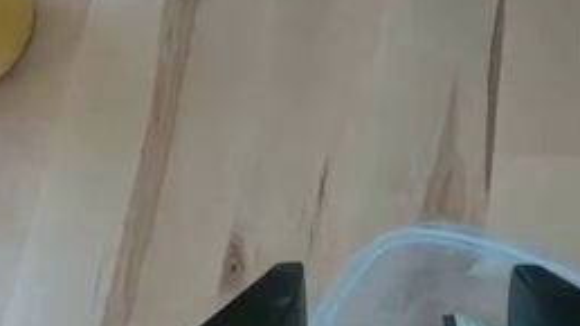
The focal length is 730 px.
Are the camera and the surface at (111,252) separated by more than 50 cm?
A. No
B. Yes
A
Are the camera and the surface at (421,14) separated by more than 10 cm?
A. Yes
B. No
A
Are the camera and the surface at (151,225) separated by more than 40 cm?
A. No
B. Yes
A
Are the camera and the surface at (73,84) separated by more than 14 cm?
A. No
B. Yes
B
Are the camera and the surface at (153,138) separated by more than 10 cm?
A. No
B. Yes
B
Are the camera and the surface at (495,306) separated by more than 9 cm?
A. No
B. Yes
B
